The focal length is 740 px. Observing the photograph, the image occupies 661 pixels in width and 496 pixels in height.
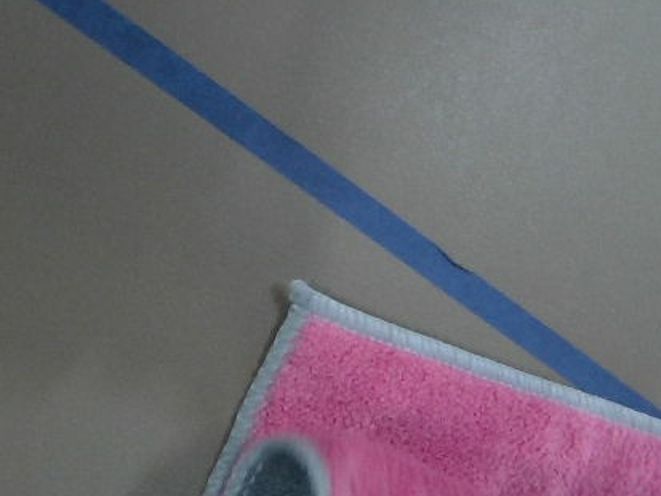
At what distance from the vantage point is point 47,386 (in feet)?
0.599

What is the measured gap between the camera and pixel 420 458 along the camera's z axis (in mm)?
216

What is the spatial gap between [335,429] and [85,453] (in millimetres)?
66

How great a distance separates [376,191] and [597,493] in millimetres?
117

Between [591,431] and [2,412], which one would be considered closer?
[2,412]

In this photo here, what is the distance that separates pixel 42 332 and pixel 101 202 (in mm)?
35

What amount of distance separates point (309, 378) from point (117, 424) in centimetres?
5.2

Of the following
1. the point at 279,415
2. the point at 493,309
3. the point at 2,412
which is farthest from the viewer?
the point at 493,309

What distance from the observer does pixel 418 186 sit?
21.6 cm

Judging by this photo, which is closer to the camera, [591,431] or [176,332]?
[176,332]

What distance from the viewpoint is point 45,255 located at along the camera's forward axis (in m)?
0.181

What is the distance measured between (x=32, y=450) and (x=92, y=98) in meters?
0.088

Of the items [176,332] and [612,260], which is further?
[612,260]

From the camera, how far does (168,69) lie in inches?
7.46

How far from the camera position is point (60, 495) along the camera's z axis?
0.184 metres

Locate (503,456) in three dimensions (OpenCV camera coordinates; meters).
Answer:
(0.051, 0.061, 0.225)

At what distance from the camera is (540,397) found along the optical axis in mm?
230

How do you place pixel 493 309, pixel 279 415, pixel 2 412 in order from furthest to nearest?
1. pixel 493 309
2. pixel 279 415
3. pixel 2 412

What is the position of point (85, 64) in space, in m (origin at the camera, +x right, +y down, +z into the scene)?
(-0.062, -0.046, 0.182)

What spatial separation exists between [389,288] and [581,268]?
2.58 inches

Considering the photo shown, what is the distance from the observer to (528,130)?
0.750ft

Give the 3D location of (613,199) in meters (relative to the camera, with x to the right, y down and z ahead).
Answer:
(0.090, -0.016, 0.240)

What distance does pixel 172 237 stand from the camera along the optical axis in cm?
19.2
